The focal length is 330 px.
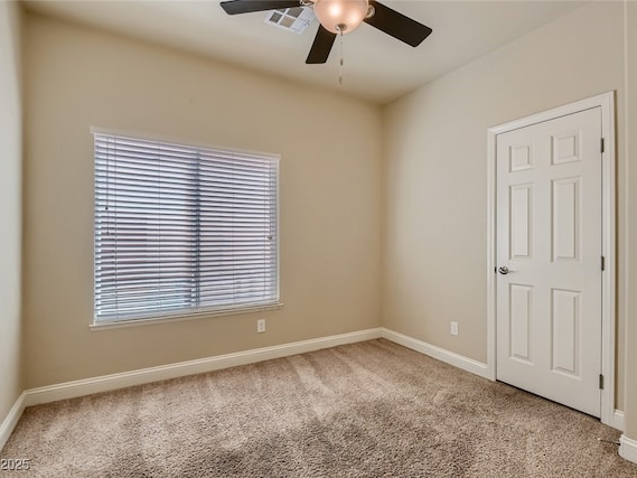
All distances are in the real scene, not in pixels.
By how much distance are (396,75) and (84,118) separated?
9.01 feet

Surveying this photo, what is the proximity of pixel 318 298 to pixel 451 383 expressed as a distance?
5.00ft

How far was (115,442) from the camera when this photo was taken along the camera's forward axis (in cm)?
200

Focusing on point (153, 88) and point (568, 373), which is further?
point (153, 88)

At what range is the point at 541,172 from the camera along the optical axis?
2491mm

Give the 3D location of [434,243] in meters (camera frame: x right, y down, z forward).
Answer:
(1.20, 0.05, 3.38)

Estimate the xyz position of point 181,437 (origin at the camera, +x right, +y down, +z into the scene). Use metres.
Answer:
(-0.83, 1.21, 2.05)

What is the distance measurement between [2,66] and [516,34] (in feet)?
11.5

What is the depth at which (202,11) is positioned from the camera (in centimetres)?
238

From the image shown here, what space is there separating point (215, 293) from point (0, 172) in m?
1.69

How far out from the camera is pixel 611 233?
211cm

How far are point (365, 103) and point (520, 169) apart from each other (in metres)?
1.99

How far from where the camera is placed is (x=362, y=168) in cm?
394

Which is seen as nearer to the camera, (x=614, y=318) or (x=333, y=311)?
(x=614, y=318)

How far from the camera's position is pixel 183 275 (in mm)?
2938

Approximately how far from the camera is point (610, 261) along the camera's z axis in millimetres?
2110

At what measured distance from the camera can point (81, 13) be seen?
2.43 m

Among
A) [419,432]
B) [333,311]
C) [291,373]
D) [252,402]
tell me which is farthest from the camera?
[333,311]

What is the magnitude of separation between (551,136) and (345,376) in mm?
2518

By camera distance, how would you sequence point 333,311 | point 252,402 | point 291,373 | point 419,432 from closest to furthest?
1. point 419,432
2. point 252,402
3. point 291,373
4. point 333,311

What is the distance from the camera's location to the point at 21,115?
2.33 metres

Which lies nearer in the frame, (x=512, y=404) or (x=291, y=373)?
(x=512, y=404)

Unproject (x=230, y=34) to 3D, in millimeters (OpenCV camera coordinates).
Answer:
(-697, -1621, 2639)
